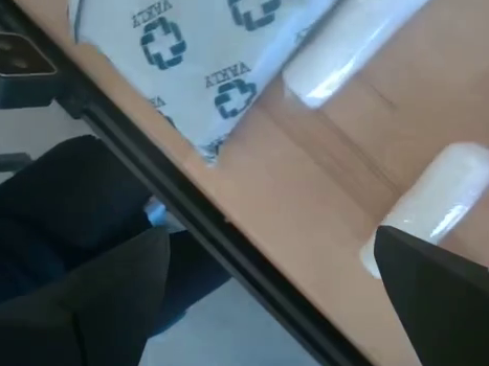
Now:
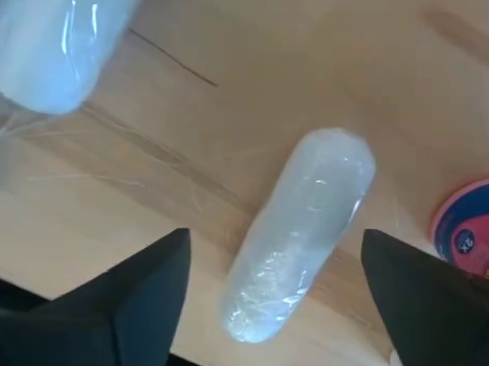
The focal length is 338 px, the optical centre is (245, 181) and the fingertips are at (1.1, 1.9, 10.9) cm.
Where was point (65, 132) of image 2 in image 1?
[298, 122]
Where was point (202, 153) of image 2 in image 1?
[377, 148]
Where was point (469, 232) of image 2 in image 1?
out of view
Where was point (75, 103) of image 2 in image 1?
[319, 103]
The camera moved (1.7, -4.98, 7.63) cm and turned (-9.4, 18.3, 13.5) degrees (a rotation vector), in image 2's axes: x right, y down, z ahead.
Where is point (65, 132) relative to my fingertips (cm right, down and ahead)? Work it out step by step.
Match in image 1: (298, 122)
Lens distortion: small
Without the rotation = (298, 122) rotated by (9.4, -18.3, -13.5) degrees = (167, 64)
Disparity in x = 167 - 65 = 102 px
Pixels from centre = 167 - 245 = -78 px
Depth = (focal length · move right - pixels from centre · move ahead) / disparity = (338 · 1.7 - (-78) · 7.63) / 102 = (574.6 - (-595.14)) / 102 = 1169.74 / 102 = 11.5 cm
Right of the camera = (x - centre x) · depth / focal length = (65 - 245) · 11.5 / 338 = -6.1 cm
Down from the camera = (y - centre y) · depth / focal length = (132 - 181) · 11.5 / 338 = -1.7 cm
From the fingertips = (right, down, depth) - fingertips = (-6.1, -1.7, 11.5) - (1.1, 1.9, 10.9) = (-7.2, -3.6, 0.6) cm
Between the fingers? no
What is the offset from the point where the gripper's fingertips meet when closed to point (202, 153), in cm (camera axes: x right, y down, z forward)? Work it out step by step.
Match in image 1: (377, 148)
Lens distortion: small
Without the rotation = (377, 148) rotated by (9.4, -18.3, -13.5) degrees = (249, 78)
Disparity in y = 78 - 153 = -75 px
Pixels from centre = 78 - 181 = -103 px
Depth = (focal length · move down - pixels from centre · move ahead) / disparity = (338 · (-4.98) - (-103) · 7.63) / (-75) = (-1683.24 - (-785.89)) / (-75) = -897.35 / (-75) = 12.0 cm
Right of the camera = (x - centre x) · depth / focal length = (202 - 245) · 12.0 / 338 = -1.5 cm
Down from the camera = (y - centre y) · depth / focal length = (153 - 181) · 12.0 / 338 = -1.0 cm
From the fingertips = (right, down, depth) - fingertips = (-1.5, -1.0, 12.0) - (1.1, 1.9, 10.9) = (-2.6, -2.9, 1.1) cm
Between the fingers? no
